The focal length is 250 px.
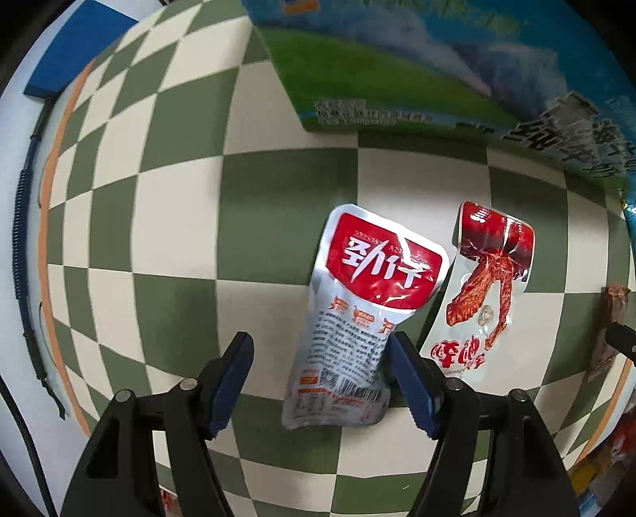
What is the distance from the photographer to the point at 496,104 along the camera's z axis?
63 millimetres

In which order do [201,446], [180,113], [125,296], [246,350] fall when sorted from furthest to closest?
1. [125,296]
2. [180,113]
3. [246,350]
4. [201,446]

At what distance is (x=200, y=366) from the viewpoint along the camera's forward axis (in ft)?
0.497

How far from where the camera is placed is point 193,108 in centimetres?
13.1

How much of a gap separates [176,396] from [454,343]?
5.51 inches

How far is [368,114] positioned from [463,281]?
0.333 feet

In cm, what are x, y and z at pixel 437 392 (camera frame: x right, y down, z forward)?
(4.0, 4.1, 6.8)

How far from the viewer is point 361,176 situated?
0.125 m

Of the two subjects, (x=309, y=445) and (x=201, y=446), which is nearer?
(x=201, y=446)

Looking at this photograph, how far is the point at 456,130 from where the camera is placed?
99 mm

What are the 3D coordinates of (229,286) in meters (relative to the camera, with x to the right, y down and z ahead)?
(-0.055, 0.010, 0.141)

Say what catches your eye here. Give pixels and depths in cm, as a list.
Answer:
- red label (385,262): 11.9 cm
- white-and-red snack packet (477,294): 11.9 cm

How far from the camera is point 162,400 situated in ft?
0.206

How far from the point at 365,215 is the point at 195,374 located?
6.30 inches

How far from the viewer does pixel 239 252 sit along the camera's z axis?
0.138m

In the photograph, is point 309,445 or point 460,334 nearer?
point 460,334

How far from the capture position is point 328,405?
123 millimetres

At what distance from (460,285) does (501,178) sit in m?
0.075
